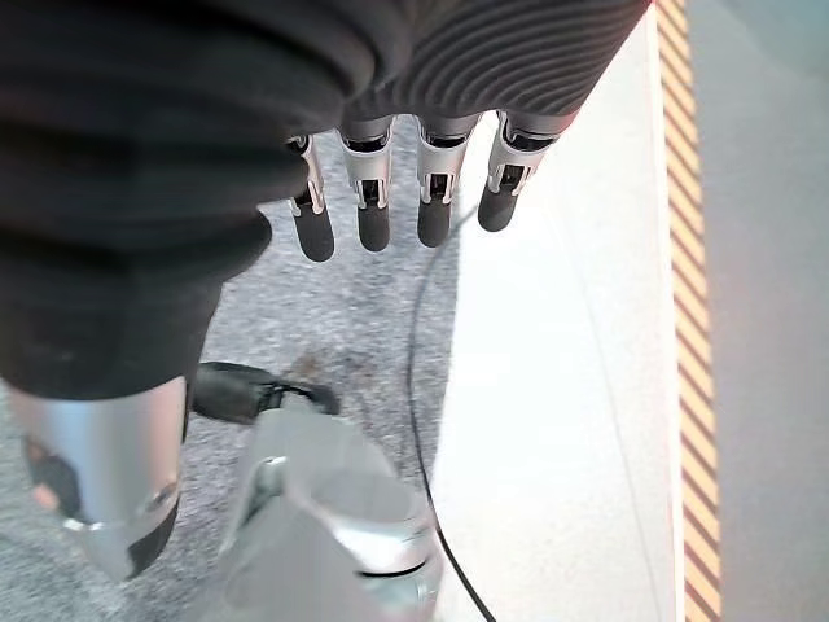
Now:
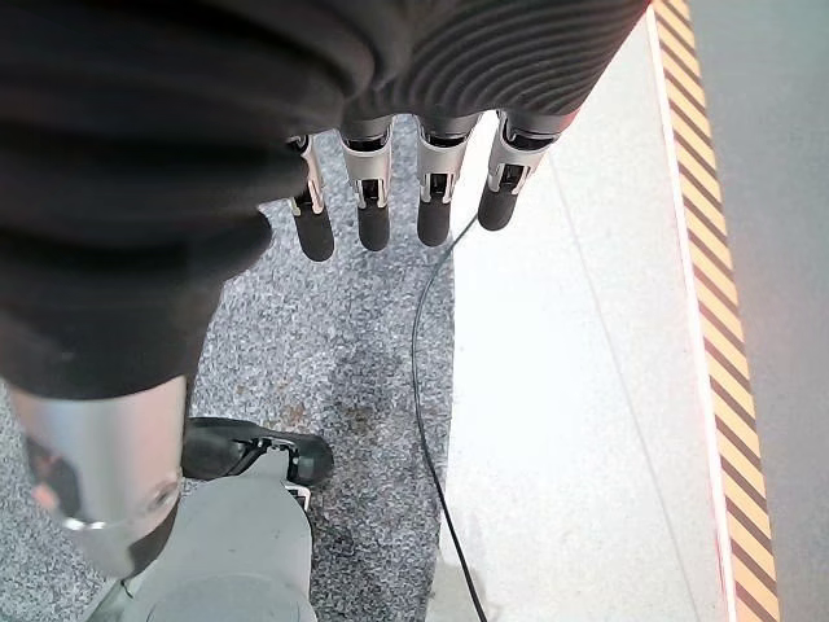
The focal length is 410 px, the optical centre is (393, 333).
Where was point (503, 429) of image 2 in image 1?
[494, 394]
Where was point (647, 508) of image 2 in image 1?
[614, 472]
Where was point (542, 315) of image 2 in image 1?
[535, 294]
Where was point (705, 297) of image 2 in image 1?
[679, 288]
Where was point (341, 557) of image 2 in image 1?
hidden
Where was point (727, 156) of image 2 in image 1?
[710, 161]
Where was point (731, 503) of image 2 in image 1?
[687, 472]
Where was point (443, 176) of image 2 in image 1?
on the gripper
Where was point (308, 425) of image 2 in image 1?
[320, 377]
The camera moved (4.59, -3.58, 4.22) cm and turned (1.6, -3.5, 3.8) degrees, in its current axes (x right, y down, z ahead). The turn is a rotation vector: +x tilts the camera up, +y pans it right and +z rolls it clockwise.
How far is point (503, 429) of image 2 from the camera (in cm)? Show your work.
In image 1: (494, 394)
Lens distortion: small
With the camera's turn undone = (494, 394) rotated by (-1.6, 3.5, -3.8) degrees = (526, 399)
Shift in y = 399 - 429 = -30 px
Pixels from centre = 399 - 333 = 66 px
Depth = (focal length × move down - pixels from centre × move ahead) / shift = (410 × (-3.58) - 66 × 4.22) / (-30) = (-1467.8 - 278.52) / (-30) = -1746.32 / (-30) = 58.2 cm
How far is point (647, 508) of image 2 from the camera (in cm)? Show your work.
In image 1: (614, 472)
Lens distortion: small
With the camera's turn undone = (614, 472) rotated by (-1.6, 3.5, -3.8) degrees = (660, 474)
Shift in y = 474 - 508 = -34 px
Pixels from centre = 474 - 333 = 141 px
Depth = (focal length × move down - pixels from centre × move ahead) / shift = (410 × (-3.58) - 141 × 4.22) / (-34) = (-1467.8 - 595.02) / (-34) = -2062.82 / (-34) = 60.7 cm
